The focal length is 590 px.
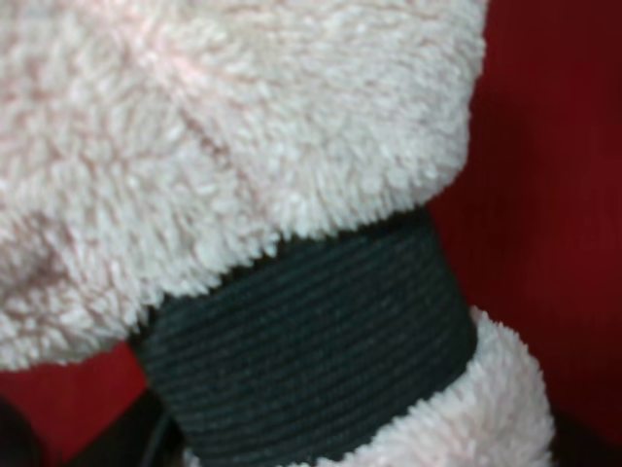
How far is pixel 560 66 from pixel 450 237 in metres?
0.081

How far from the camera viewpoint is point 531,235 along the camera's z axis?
0.253 metres

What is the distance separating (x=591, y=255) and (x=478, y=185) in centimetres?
5.8

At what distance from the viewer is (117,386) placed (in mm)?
273

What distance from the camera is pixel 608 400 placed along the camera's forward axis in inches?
10.62

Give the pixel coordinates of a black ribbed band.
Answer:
(311, 341)

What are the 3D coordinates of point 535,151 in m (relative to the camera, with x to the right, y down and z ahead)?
(0.092, -0.034, 0.245)

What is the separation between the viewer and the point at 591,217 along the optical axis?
0.251m

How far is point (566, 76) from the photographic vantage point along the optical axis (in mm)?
239

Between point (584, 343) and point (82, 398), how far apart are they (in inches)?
8.98

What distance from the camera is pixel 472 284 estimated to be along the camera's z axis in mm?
259

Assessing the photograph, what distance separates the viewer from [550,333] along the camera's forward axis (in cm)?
26.3

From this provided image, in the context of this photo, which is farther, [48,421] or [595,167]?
[48,421]

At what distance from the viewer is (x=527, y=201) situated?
0.250 meters

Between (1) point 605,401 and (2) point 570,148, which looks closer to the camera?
(2) point 570,148

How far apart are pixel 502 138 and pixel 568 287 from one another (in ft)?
0.234

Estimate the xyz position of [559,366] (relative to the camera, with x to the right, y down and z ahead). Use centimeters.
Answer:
(11.0, 5.9, 26.7)
